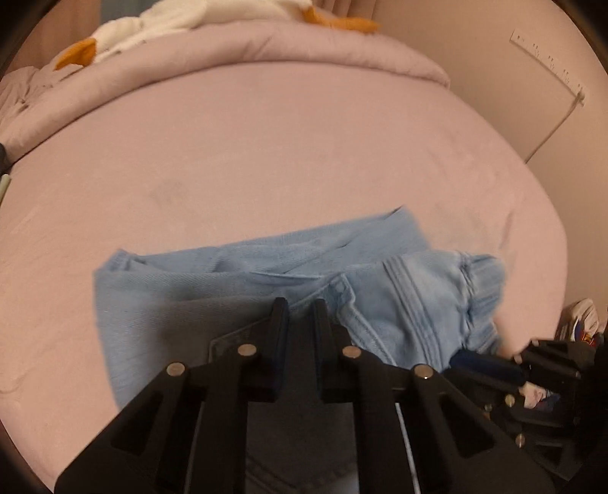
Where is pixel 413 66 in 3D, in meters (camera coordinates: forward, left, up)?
(0.393, -0.276, 0.461)

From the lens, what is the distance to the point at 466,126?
30.8 centimetres

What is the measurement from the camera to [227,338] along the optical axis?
4.24 inches

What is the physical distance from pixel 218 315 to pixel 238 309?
1.1 cm

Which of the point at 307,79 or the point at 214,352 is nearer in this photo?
the point at 214,352

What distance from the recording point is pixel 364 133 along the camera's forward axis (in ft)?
0.653

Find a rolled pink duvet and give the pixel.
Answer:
(265, 45)

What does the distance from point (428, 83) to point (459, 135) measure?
0.313 metres

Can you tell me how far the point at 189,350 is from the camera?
0.103 meters

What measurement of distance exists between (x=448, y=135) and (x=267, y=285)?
0.321 meters

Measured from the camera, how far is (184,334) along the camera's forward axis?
0.346 feet

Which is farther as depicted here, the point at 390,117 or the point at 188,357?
the point at 390,117

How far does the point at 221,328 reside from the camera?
109 millimetres

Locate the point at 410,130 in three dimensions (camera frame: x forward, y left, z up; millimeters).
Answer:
(227, -127, 142)

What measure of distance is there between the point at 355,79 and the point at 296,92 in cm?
14.0

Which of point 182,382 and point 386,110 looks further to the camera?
point 386,110

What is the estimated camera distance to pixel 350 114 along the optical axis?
215 millimetres

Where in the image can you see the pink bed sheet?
(265, 151)

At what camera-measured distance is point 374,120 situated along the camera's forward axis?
0.219 metres
